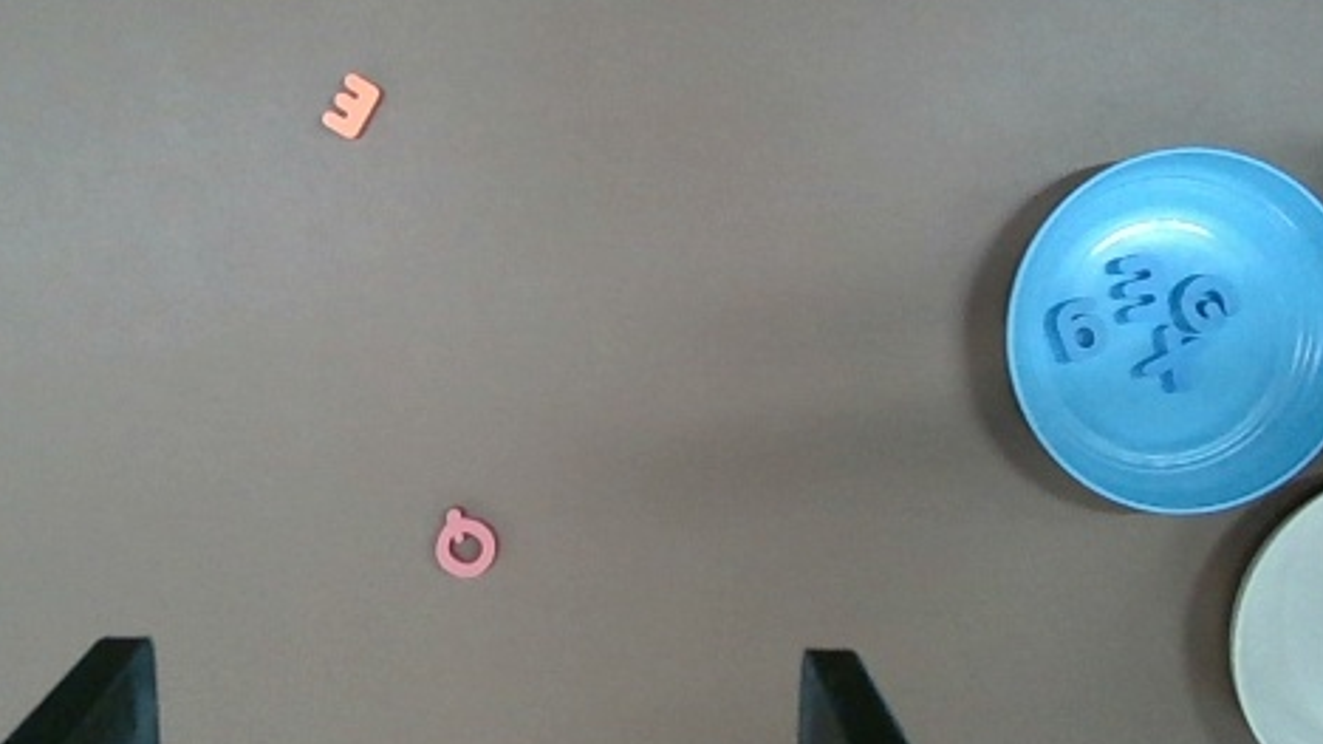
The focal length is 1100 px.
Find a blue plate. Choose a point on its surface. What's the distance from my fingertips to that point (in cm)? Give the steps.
Where the fingertips would meet: pixel (479, 701), depth ~ 16.4 cm
Blue plate: pixel (1191, 309), depth ~ 58.9 cm
Ahead = object depth - fingertip depth = 58.9 - 16.4 = 42.5 cm
Right of the fingertips ~ 35.8 cm
Down from the fingertips ~ -5.0 cm
Total distance = sqrt(ahead**2 + right**2 + down**2) = sqrt(42.5**2 + 35.8**2 + (-5.0)**2) = 55.8 cm
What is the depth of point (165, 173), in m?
0.604
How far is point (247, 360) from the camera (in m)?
0.609
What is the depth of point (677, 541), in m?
0.616
